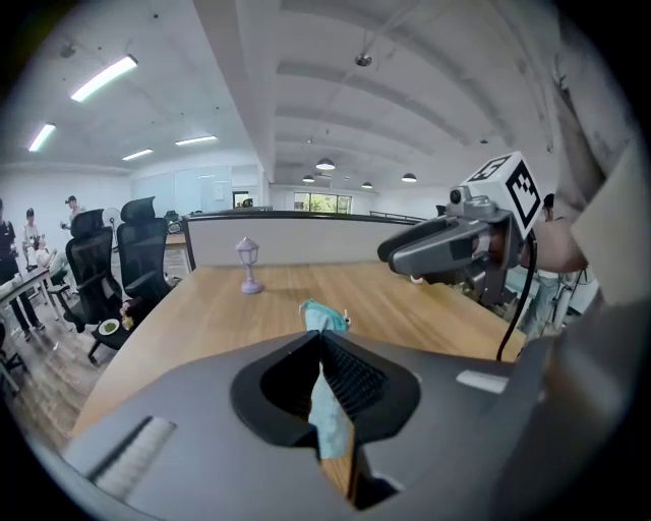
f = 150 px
Which of point <283, 119> and point <241, 254> is at the greater distance from the camera? Point <283, 119> is further away.
Give the depth of point <354, 203> relative to the camera. Close to 6.64 meters.
What's the camera's distance to point <199, 166>? About 3.84 meters.
Depth estimate for point <235, 184>, please. Roughly 4.55 meters from the viewpoint.
How far off is point <222, 198> from whoever took this picture? Depth: 4.40 meters.
What's the depth to point <338, 116>? 3.41 meters.
How much distance lies between point <222, 198> and point <241, 254>, point to point? About 5.33 meters apart.
